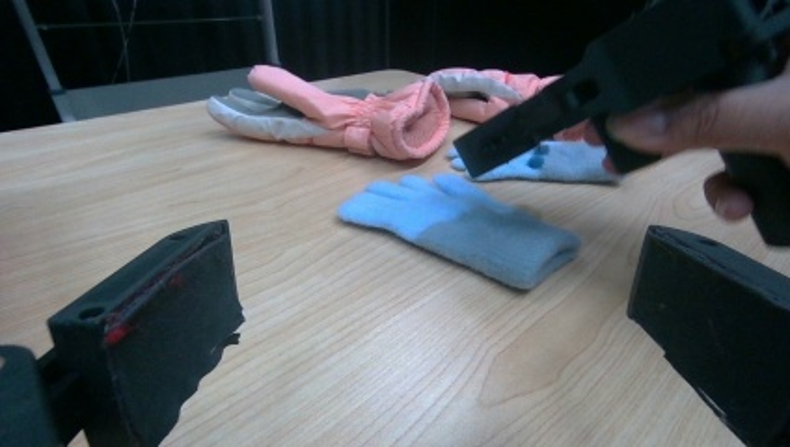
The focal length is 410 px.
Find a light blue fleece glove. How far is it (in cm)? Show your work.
Position in the image: (440, 213)
Opposite edges: (370, 186), (564, 262)
Span in pixels = sqrt((564 - 370)^2 + (262 - 186)^2) = 208 px
True span: about 13.0 cm
Distance from the camera = focal length * true span / span in pixels = 410 * 13.0 / 208 = 25.6 cm
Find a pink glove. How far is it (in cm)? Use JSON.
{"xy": [394, 125], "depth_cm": 29.5}
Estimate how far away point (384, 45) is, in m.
1.505
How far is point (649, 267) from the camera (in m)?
0.078
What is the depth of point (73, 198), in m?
0.272
